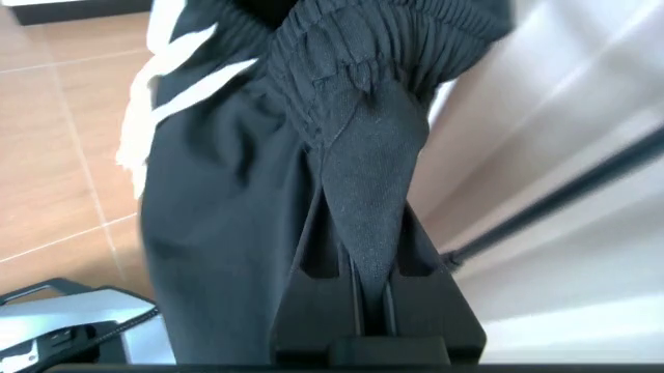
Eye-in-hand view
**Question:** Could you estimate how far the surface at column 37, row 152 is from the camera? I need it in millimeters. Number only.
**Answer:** 1154

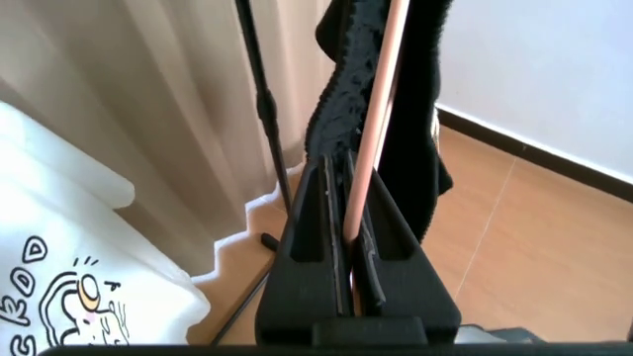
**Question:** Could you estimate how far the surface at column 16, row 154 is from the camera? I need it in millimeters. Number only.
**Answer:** 367

